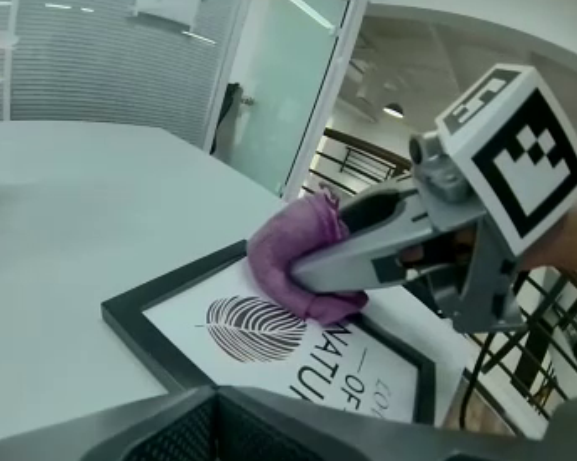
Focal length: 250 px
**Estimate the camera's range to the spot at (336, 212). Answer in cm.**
20.5

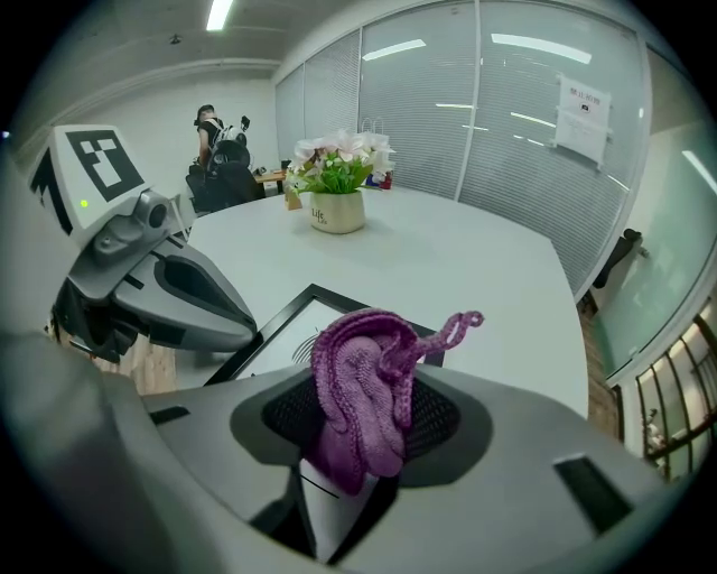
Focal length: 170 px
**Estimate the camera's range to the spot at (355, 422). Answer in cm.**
7.3

